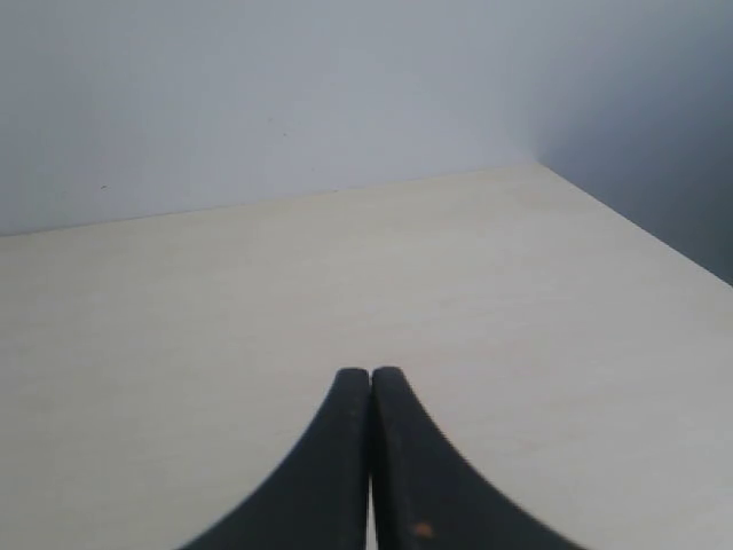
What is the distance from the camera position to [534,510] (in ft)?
1.016

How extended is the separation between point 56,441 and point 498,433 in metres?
0.282

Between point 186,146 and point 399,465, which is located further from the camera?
point 186,146

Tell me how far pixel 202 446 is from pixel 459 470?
0.316 m

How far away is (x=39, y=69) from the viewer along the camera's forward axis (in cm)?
56.3

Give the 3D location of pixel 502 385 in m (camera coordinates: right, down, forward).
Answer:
(0.095, 0.092, 0.392)

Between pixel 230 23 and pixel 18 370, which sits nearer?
pixel 18 370

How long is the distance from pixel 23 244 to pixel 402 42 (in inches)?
18.54

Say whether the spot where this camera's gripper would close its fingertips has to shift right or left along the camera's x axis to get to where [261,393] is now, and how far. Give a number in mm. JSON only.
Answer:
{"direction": "left", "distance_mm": 74}

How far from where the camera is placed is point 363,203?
0.670 meters

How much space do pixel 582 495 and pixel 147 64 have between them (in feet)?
1.781

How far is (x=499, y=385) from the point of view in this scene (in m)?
0.392

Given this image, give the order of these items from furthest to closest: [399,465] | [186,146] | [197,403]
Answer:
[186,146] > [197,403] > [399,465]

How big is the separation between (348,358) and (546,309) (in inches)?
6.68

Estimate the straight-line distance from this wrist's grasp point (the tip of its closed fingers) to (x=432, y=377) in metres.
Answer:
0.291

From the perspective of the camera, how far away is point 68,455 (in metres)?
0.355

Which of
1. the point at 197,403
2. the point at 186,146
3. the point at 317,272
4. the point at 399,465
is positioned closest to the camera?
the point at 399,465

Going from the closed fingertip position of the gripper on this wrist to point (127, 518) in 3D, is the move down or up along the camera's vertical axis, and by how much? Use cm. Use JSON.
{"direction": "down", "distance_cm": 11.3}

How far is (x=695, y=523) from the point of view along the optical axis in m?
0.299

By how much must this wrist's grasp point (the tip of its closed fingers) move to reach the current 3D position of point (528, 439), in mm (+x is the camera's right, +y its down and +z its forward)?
(100, 82, 231)

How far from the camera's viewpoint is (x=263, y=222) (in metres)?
0.638

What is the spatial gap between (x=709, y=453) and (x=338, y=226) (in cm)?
39.5

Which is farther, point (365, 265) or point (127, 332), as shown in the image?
point (365, 265)

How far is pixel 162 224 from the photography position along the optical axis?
2.137 feet

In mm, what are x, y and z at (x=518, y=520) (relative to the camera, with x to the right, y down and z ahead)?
(18, 31, 66)

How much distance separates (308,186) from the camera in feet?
2.274

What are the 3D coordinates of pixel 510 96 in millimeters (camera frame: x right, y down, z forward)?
(176, -189, 687)
